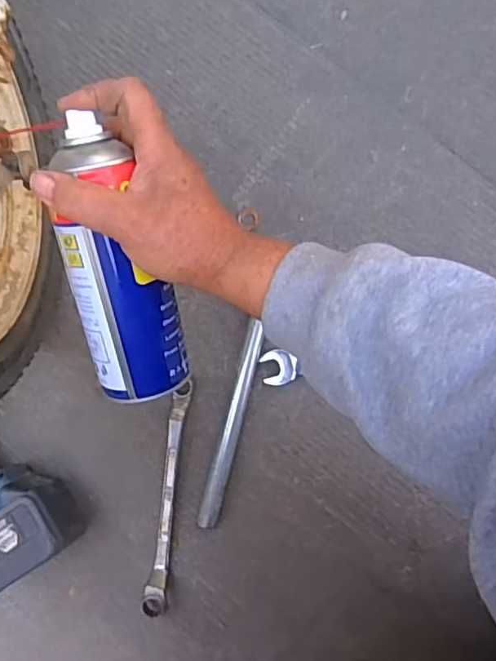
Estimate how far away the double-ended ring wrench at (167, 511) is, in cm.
60.6
